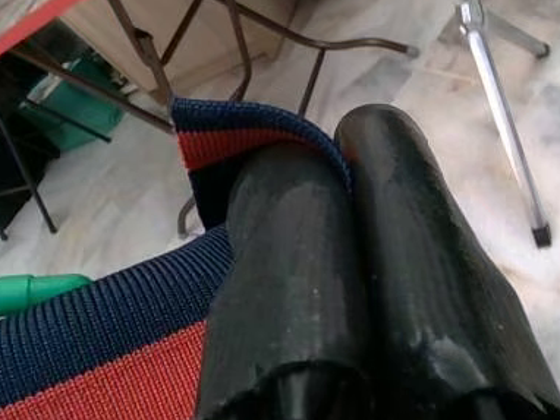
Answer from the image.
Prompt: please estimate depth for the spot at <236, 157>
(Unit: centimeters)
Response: 8.5

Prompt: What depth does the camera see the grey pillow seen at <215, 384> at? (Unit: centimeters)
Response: No grey pillow in view

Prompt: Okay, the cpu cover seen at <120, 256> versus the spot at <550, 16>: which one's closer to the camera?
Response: Not in this picture

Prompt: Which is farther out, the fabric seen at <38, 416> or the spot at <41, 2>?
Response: spot at <41, 2>

